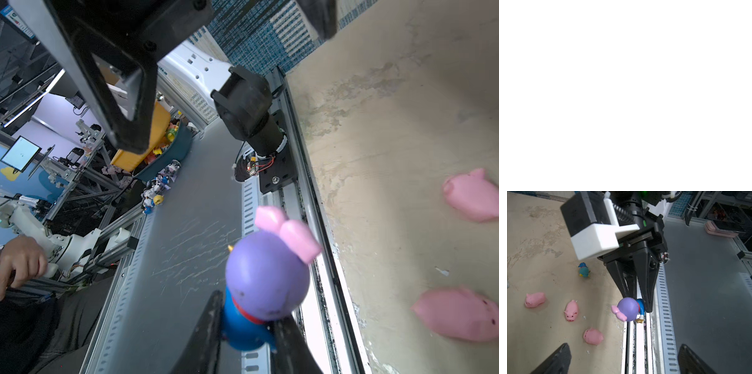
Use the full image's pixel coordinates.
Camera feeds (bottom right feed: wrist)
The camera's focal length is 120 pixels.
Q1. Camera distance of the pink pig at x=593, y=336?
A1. Roughly 11.1 inches from the viewpoint.

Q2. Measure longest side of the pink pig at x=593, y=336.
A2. 1.9 inches.

